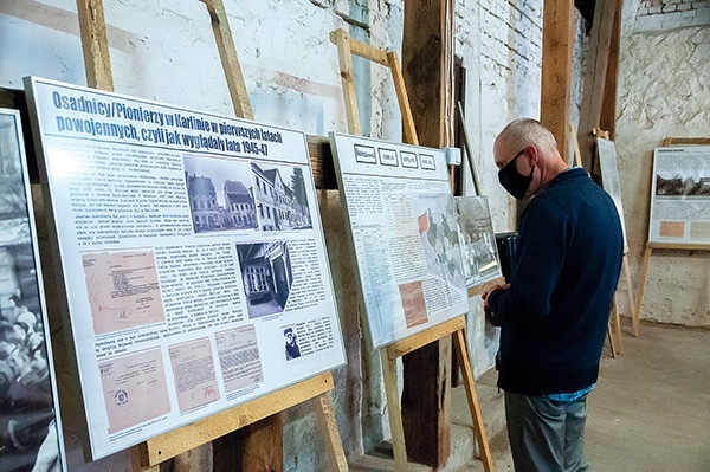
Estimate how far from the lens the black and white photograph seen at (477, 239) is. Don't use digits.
Three hundred seven centimetres
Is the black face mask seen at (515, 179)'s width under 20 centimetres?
Yes
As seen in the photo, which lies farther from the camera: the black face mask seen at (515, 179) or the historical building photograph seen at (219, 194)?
The black face mask
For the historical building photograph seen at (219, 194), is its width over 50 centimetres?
No
